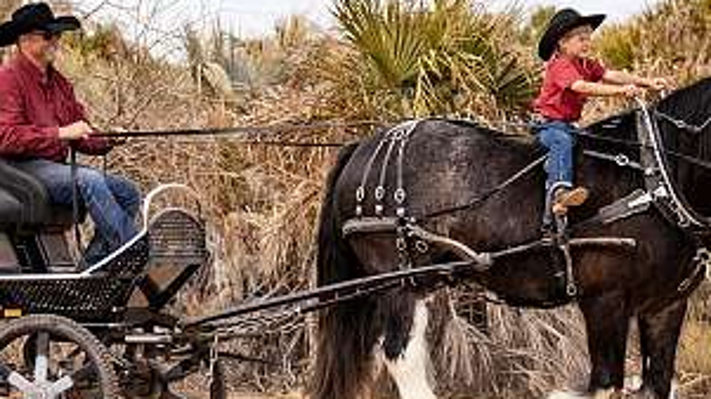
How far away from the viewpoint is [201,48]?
20117 mm

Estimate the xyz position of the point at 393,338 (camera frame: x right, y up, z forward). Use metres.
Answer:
(0.20, -0.74, 14.35)

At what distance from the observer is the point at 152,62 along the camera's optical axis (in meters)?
19.2

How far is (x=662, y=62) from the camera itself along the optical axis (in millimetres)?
20327

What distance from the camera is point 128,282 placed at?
14.2 m

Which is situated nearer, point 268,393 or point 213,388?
point 213,388

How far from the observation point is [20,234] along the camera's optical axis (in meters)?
14.4

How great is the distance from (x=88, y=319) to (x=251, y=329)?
1090mm

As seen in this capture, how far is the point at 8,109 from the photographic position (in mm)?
14220

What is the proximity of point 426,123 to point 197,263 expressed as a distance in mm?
1483

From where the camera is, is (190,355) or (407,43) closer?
(190,355)

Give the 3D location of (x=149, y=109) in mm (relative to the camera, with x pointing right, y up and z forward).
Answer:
(-1455, 635, 19150)

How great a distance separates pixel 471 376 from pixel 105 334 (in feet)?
16.2

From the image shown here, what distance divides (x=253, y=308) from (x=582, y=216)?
70.5 inches

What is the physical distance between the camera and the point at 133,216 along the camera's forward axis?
47.6 feet

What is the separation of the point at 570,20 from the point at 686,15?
8443 millimetres

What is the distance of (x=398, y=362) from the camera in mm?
14262

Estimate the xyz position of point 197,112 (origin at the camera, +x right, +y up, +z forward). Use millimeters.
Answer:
(-1140, 629, 19486)

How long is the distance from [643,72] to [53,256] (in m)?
6.61

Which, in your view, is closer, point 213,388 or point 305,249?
point 213,388

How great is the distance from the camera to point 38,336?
14113mm
